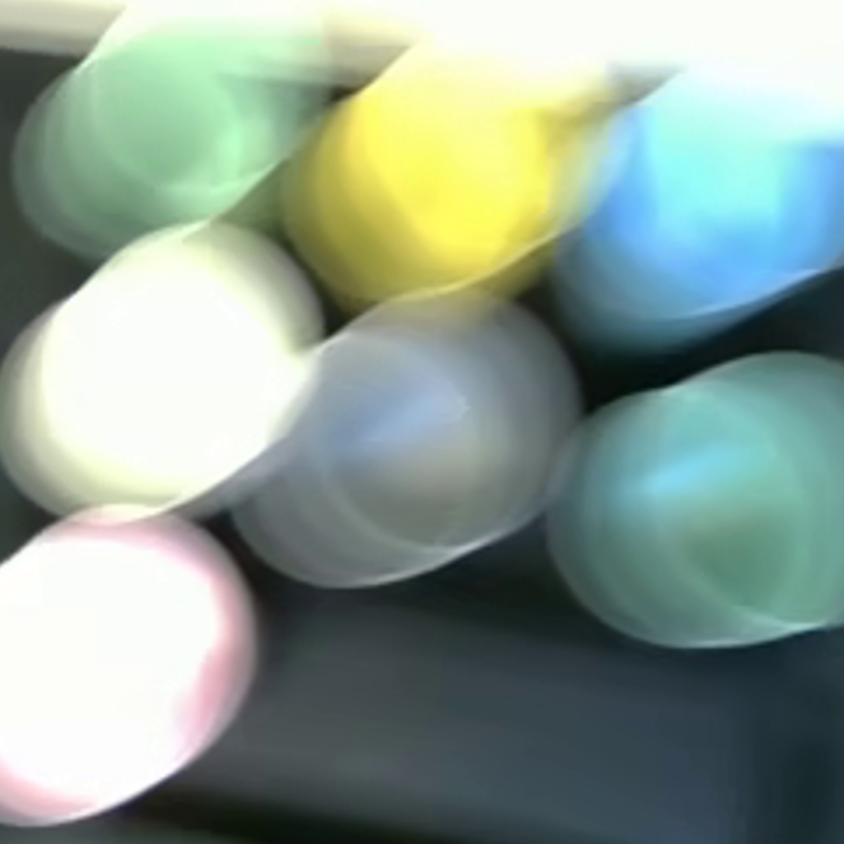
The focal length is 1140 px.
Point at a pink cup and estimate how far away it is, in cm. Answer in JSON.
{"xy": [92, 656], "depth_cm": 30.9}
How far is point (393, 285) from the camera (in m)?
0.342
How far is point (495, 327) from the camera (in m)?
0.346
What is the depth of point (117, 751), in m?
0.298
